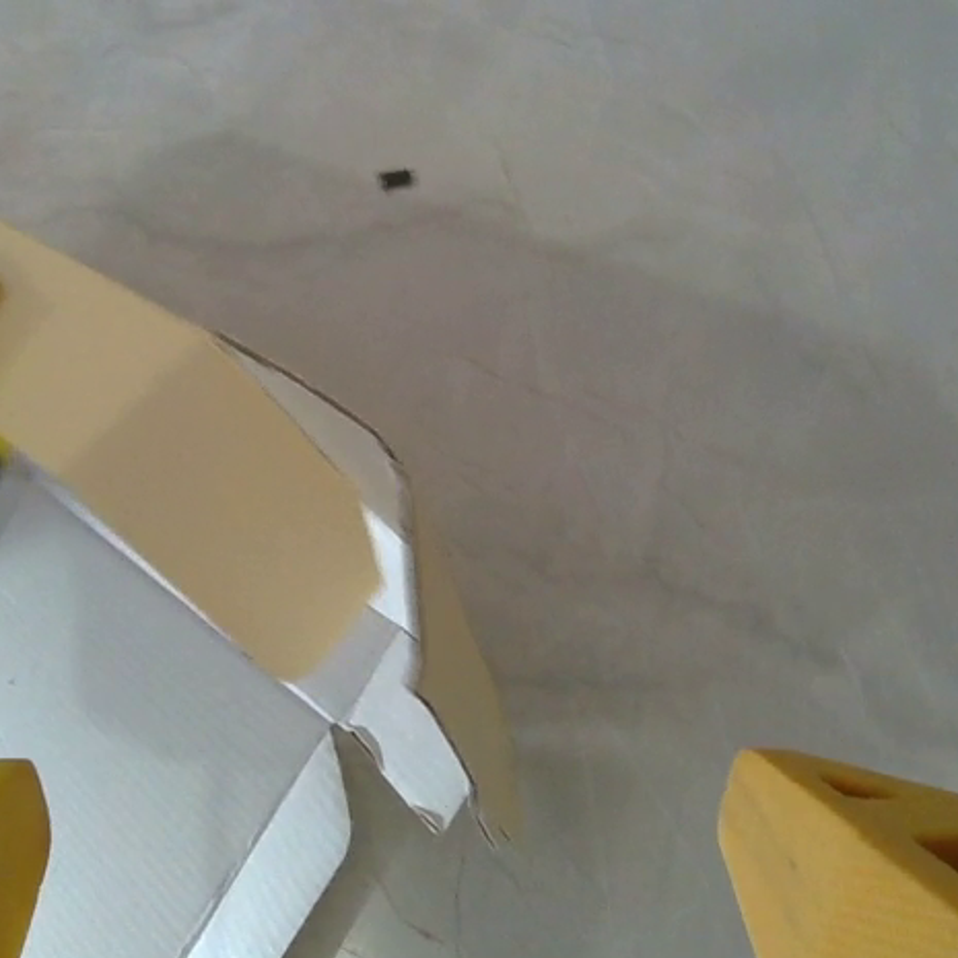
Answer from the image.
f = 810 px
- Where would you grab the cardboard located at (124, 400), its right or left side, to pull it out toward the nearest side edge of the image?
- Left.
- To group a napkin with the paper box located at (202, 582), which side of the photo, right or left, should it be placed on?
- Left.
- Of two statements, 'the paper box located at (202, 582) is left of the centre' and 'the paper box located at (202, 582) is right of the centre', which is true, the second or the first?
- The first.
